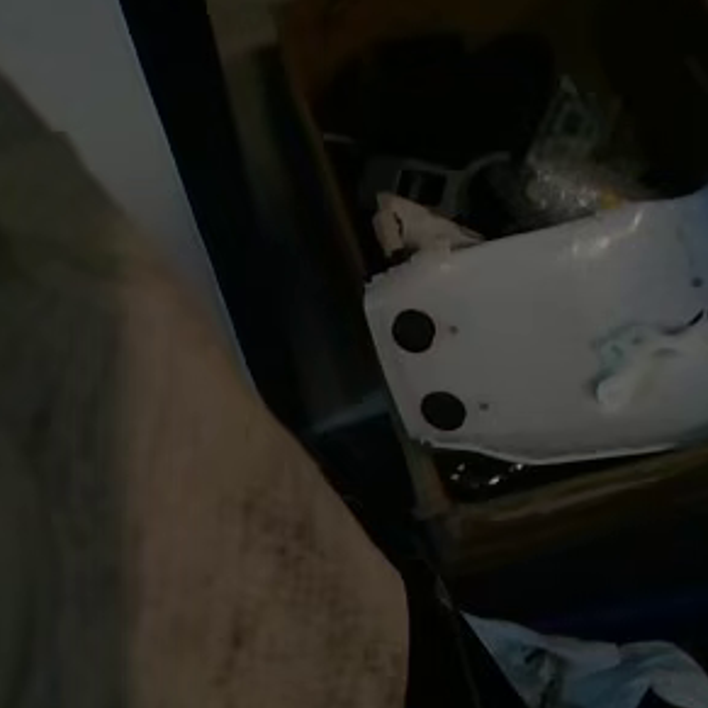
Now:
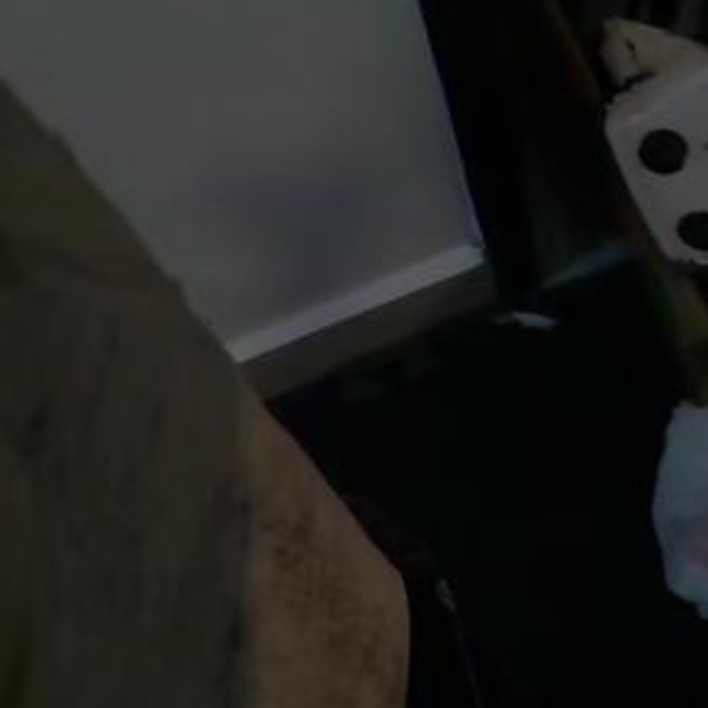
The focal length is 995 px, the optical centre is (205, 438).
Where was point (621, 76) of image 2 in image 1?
[388, 248]
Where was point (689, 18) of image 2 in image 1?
[451, 201]
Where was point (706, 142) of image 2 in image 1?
[452, 325]
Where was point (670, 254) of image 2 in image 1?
[411, 432]
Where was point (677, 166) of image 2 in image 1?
[425, 346]
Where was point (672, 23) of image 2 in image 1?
[437, 203]
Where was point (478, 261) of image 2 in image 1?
hidden
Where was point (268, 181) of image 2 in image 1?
hidden
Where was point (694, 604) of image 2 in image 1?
out of view
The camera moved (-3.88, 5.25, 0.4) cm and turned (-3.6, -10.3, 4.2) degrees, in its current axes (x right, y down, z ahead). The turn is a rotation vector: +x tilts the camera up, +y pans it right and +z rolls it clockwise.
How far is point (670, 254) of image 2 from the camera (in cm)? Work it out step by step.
Match in image 1: (411, 432)
Lens distortion: small
Corrected for the turn = (411, 432) rotated by (3.6, 10.3, -4.2) degrees = (604, 344)
Shift in y = 344 − 254 = 90 px
Pixels from centre = 344 − 438 = -94 px
Depth = (focal length × move down − pixels from centre × move ahead) / shift = (995 × 5.25 − (-94) × 0.4) / 90 = (5223.75 − (-37.6)) / 90 = 5261.35 / 90 = 58.5 cm
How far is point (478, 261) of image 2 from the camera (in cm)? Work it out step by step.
Match in image 1: hidden, so can't triangulate
Depth ≈ 73.4 cm
